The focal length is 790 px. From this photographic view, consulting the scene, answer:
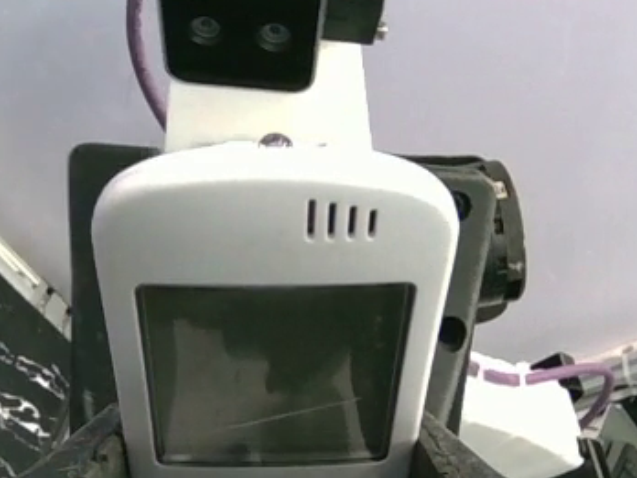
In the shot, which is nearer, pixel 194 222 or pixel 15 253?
pixel 194 222

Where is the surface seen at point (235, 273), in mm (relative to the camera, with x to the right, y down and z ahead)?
(-11, 5, 105)

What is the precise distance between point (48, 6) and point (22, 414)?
346 mm

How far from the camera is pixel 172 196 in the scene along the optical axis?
0.099 m

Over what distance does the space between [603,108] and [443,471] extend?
0.619m

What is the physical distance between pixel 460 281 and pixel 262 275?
0.108 meters

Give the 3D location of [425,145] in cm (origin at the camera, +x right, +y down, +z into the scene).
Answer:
(9.1, -7.9, 70.0)

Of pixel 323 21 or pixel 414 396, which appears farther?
pixel 323 21

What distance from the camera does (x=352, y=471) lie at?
0.124 m

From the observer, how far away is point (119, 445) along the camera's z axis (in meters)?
0.116

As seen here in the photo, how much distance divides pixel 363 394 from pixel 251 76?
0.117 metres

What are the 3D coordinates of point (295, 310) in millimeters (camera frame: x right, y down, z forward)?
(-3, 10, 108)

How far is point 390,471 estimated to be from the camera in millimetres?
125

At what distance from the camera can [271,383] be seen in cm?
11.5

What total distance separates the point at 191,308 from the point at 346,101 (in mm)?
125

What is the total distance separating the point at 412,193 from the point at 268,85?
118 mm

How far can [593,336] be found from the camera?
81.9 centimetres

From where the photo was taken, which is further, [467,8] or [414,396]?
[467,8]

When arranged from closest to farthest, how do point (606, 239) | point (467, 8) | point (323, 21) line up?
point (323, 21), point (467, 8), point (606, 239)

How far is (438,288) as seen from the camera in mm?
109

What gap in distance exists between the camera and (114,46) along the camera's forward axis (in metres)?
0.670

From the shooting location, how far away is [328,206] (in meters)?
0.101

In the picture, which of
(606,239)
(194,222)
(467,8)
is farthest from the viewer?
(606,239)
